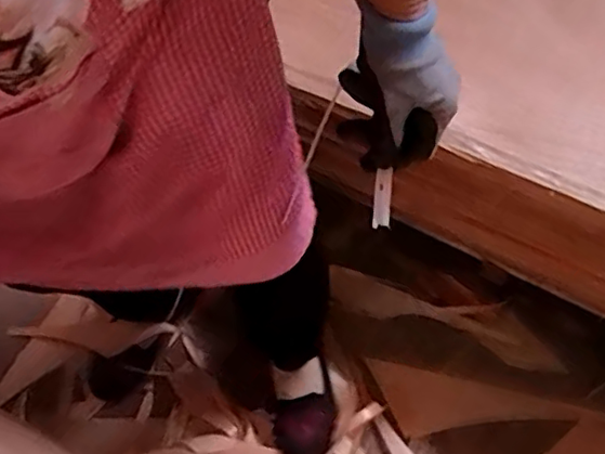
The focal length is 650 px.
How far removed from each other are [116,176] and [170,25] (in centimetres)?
15.1

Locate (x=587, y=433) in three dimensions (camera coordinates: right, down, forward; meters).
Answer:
(0.458, 0.333, 1.018)

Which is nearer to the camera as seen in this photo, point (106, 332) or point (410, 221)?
point (410, 221)

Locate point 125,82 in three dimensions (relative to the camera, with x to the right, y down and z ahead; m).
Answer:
(-0.116, -0.095, 0.439)

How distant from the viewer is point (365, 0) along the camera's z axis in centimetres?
45.1

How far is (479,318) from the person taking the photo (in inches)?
43.58

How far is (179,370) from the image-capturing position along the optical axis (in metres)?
1.079

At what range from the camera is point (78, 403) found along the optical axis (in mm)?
1081

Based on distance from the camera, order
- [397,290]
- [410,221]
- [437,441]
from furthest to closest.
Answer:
1. [397,290]
2. [437,441]
3. [410,221]

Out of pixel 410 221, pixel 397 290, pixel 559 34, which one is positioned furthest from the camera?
pixel 397 290

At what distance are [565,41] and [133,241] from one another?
60.3cm

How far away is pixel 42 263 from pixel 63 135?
242mm

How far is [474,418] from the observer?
1.036 m

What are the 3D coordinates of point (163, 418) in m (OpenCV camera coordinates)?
(-0.220, 0.306, 1.068)

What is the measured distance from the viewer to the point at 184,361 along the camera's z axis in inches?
42.62

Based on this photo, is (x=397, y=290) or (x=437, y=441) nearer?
(x=437, y=441)

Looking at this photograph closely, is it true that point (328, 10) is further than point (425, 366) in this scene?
No

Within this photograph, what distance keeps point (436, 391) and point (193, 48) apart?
78.1cm

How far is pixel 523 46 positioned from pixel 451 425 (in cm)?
59.3

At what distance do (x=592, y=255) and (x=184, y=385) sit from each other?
2.149 ft

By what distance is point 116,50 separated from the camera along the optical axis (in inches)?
16.62

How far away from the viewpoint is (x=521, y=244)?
83.9 centimetres

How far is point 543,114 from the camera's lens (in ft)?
2.568
